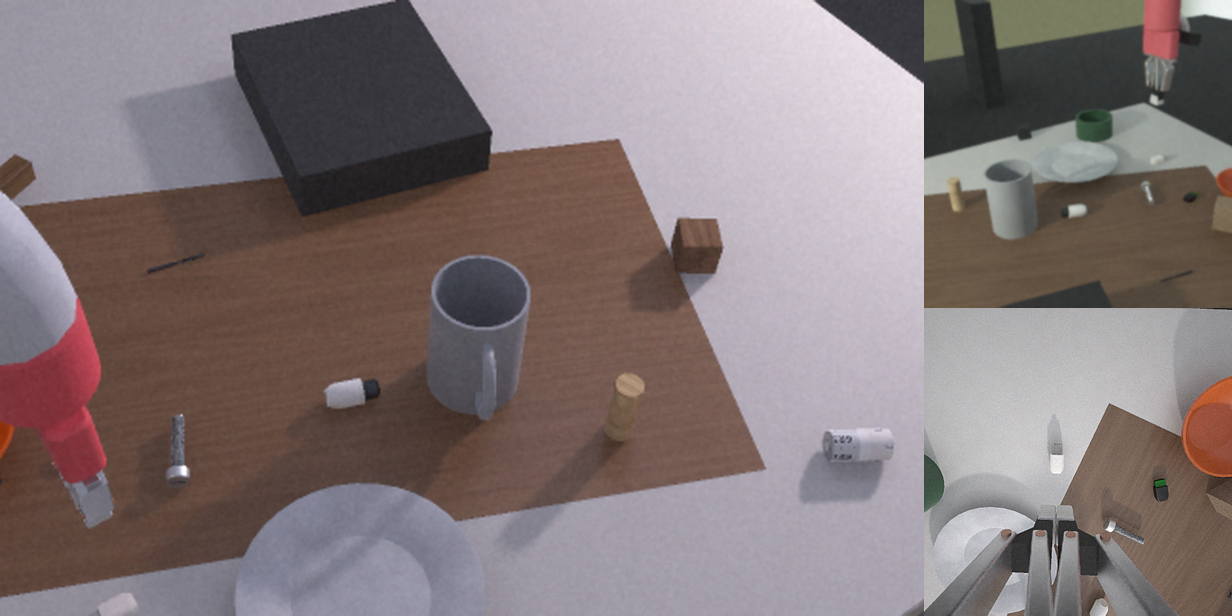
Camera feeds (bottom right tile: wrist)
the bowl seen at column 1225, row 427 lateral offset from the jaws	213 millimeters to the right.
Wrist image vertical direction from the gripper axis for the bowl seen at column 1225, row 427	Up.
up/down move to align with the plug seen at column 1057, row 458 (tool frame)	18 millimeters up.
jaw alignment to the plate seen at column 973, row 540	125 millimeters to the left, 108 millimeters down.
